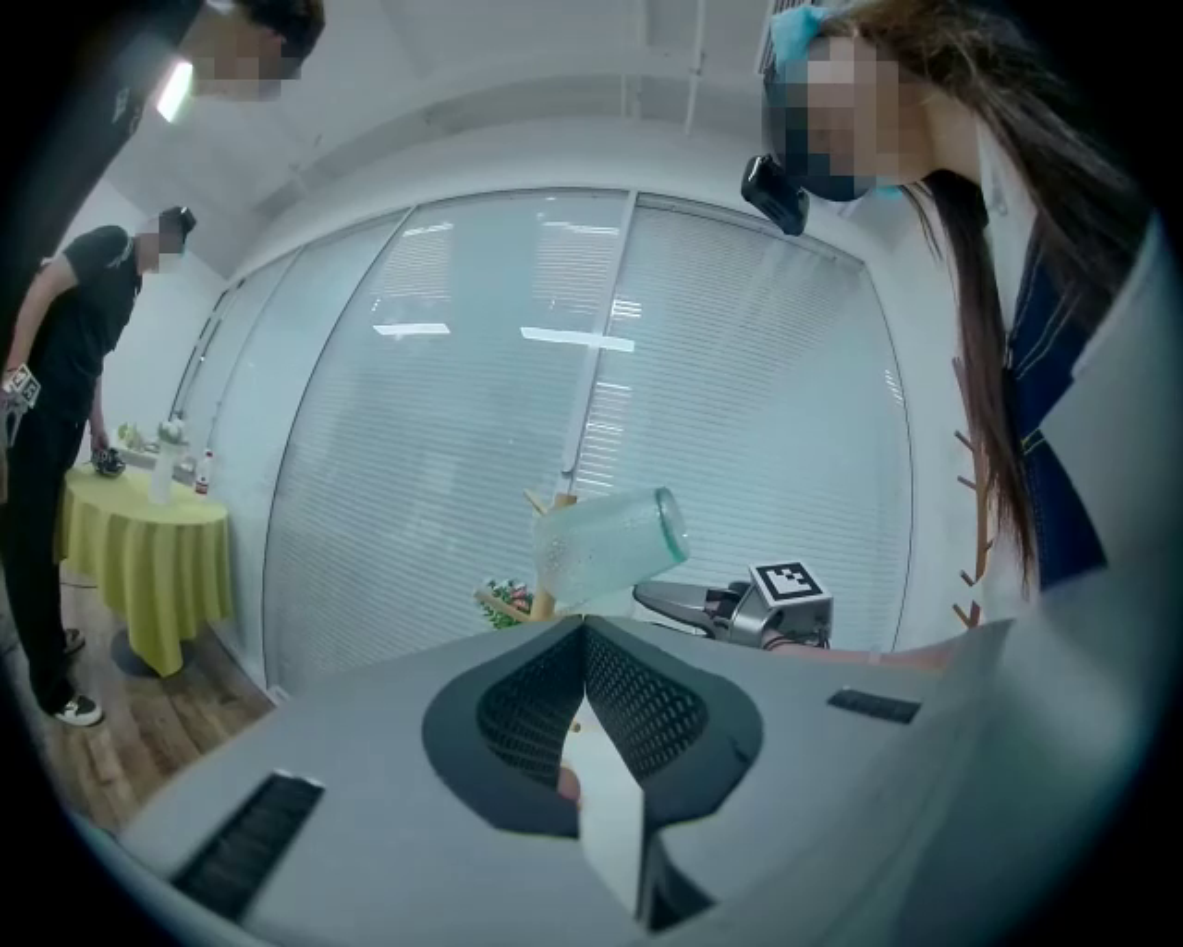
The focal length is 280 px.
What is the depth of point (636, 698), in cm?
7.0
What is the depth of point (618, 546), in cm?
17.6
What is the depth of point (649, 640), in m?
0.082
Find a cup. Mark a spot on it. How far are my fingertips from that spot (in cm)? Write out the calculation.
Where the fingertips would meet: at (611, 600), depth ≈ 11.0 cm
Cup: at (609, 542), depth ≈ 17.8 cm
Ahead = object depth - fingertip depth = 17.8 - 11.0 = 6.8 cm
Right of the fingertips ≈ 0.3 cm
Down from the fingertips ≈ -0.7 cm
Distance = √(ahead² + right² + down²) = √(6.8² + 0.3² + (-0.7)²) = 6.8 cm
